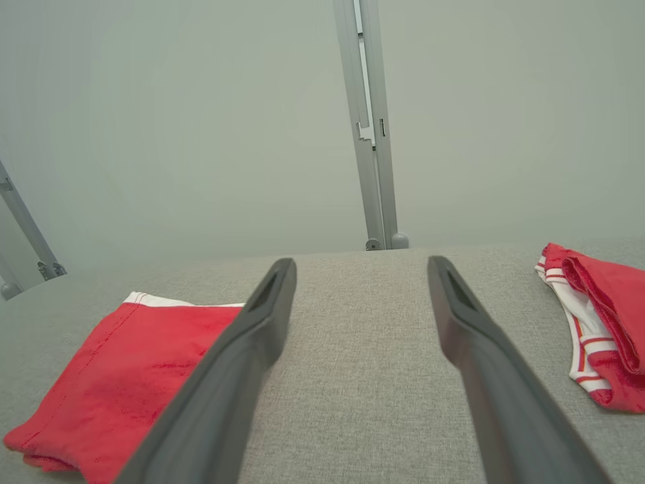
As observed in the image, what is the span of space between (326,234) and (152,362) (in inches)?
21.63

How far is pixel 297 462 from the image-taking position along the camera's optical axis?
8.04 inches

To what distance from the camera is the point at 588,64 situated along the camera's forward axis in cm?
51.4

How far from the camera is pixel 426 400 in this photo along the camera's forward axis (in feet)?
0.72

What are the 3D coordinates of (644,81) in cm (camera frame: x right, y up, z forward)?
(54.5, 27.4, 49.9)

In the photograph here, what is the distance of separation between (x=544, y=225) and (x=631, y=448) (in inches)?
22.61

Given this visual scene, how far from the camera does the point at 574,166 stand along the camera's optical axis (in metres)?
0.58

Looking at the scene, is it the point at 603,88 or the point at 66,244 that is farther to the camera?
the point at 66,244

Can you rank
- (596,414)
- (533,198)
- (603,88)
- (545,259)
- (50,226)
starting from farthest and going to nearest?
(50,226) > (533,198) > (603,88) > (545,259) > (596,414)

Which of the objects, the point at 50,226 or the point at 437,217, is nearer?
the point at 437,217

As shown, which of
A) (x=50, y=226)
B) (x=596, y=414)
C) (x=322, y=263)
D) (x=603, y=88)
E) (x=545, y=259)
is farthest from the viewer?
(x=50, y=226)

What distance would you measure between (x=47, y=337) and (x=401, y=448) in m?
0.42

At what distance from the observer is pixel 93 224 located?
89.6 cm

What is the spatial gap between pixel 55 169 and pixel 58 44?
29.1cm

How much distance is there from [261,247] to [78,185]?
47.8 cm

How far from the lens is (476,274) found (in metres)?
0.34

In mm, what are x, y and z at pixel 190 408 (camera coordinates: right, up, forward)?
(-25, -31, 64)

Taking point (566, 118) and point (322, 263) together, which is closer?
point (322, 263)

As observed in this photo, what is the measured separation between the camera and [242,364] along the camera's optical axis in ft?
0.24

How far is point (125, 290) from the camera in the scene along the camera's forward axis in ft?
1.57

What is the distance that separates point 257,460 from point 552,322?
0.799 ft

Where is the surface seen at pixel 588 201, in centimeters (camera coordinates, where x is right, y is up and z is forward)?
(52.1, 8.0, 60.2)

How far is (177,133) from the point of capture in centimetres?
74.1
